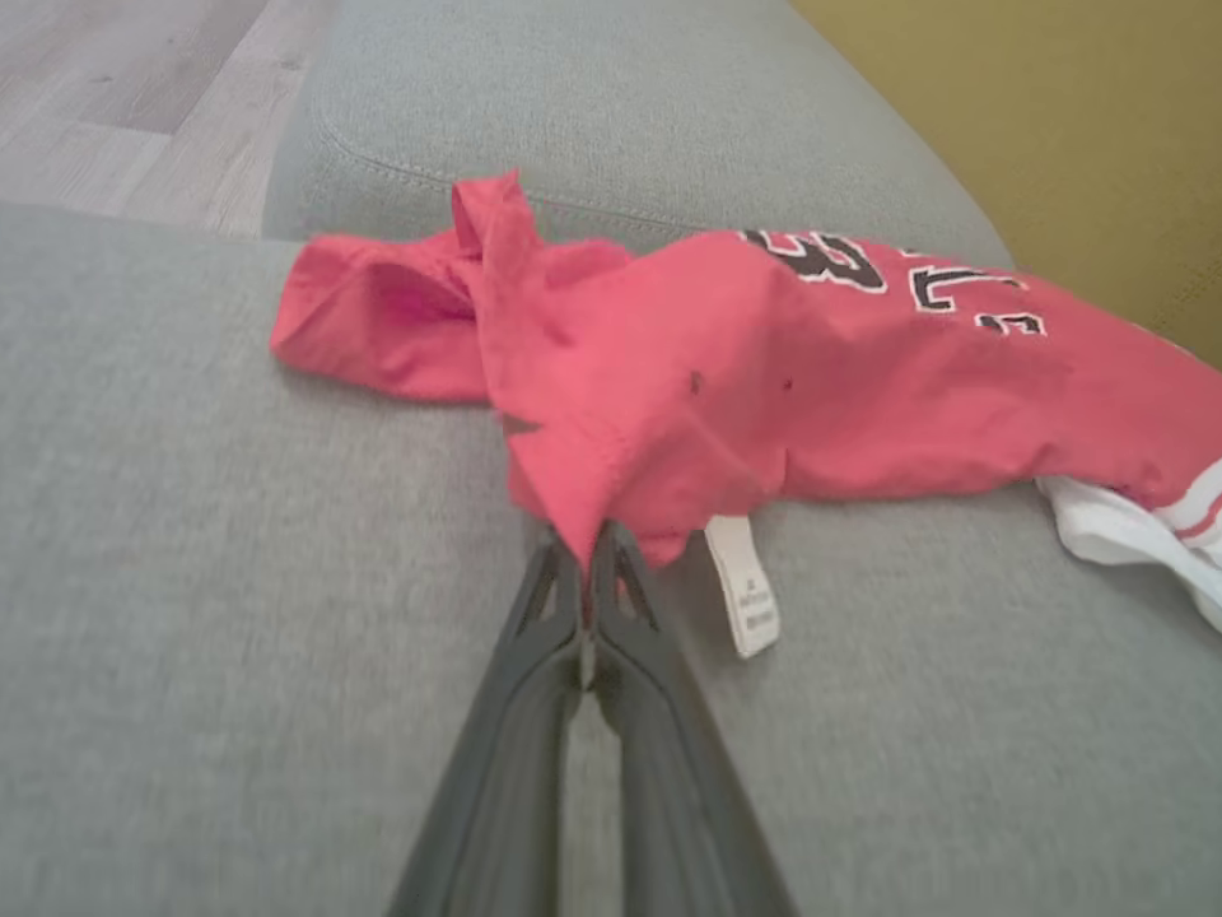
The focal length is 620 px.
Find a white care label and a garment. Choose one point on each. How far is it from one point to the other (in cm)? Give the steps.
White care label: at (742, 587), depth ≈ 13.9 cm
Garment: at (736, 369), depth ≈ 14.6 cm
Gap in the image plane ≈ 5.0 cm
Depth gap = 14.6 - 13.9 = 0.7 cm
Total distance = √(gap in the image plane² + depth gap²) = √(5.0² + 0.7²) = 5.0 cm
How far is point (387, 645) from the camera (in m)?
0.129
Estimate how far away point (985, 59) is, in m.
0.579
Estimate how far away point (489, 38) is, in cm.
41.9
